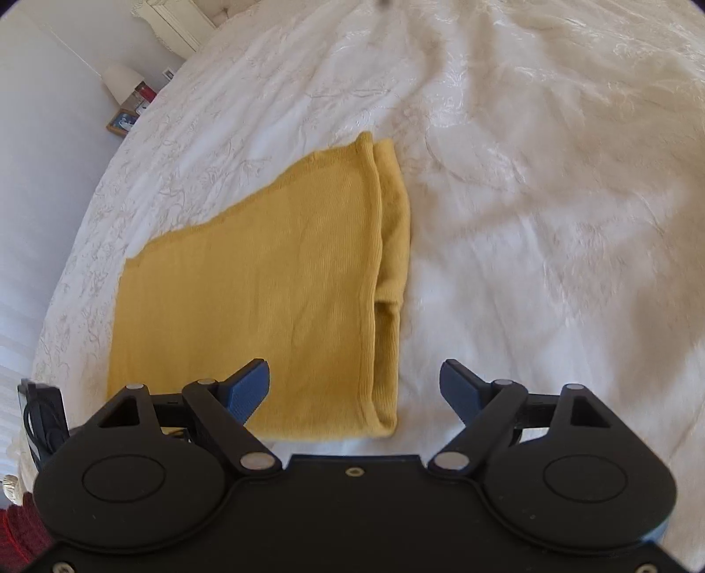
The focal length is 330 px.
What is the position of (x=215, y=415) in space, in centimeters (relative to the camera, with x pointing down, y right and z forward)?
(3.2, -3.5, 7.2)

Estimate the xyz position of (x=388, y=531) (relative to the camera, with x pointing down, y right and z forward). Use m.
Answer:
(0.037, 0.005, 0.040)

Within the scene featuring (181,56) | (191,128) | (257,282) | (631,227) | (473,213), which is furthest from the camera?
(181,56)

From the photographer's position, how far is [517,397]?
0.262 ft

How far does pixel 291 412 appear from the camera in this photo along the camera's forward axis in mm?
202

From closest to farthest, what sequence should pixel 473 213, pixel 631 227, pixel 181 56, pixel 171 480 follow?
1. pixel 171 480
2. pixel 631 227
3. pixel 473 213
4. pixel 181 56

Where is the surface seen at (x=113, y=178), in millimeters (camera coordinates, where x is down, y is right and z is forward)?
(-309, -667, 672)

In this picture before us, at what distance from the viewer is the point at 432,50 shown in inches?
11.50

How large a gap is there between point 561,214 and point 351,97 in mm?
260

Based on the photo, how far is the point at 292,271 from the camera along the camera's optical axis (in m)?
0.243

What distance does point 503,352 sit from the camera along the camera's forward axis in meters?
0.156

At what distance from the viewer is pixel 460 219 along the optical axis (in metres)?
0.201

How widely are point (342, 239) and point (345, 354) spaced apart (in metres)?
0.083

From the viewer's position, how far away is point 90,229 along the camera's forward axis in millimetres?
620

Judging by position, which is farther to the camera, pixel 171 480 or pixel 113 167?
pixel 113 167

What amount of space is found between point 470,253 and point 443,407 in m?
0.092

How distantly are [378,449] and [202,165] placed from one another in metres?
0.452

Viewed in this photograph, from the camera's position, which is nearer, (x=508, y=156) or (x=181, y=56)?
(x=508, y=156)

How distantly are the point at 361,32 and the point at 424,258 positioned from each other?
17.27 inches

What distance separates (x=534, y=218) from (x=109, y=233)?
2.382ft

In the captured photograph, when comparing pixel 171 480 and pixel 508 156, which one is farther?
pixel 508 156

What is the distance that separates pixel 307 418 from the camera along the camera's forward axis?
0.195 metres

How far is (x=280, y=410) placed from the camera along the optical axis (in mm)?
207
